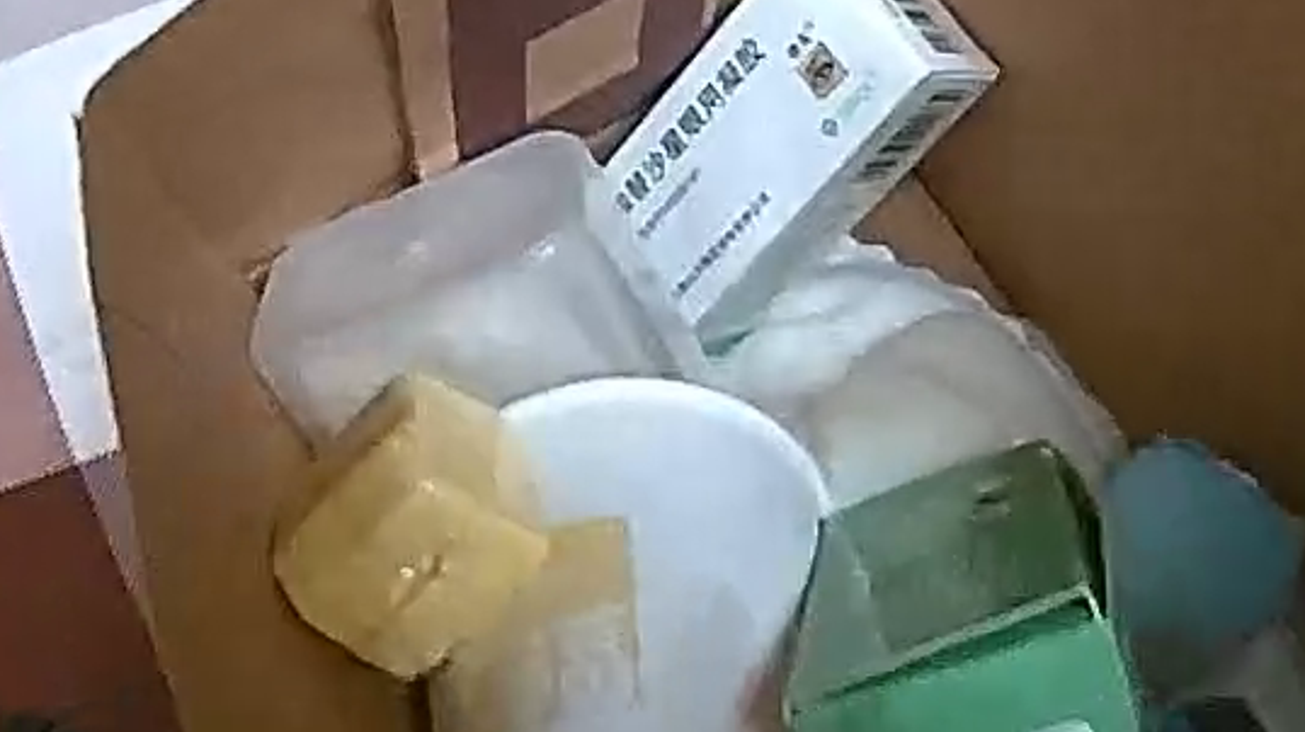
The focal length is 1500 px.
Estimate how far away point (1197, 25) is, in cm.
21.8
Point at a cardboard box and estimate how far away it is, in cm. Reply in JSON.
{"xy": [1221, 175], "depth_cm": 23.4}
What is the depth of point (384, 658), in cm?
21.6
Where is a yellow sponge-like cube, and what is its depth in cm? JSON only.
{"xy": [413, 536], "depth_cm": 20.8}
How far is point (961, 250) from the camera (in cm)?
33.6
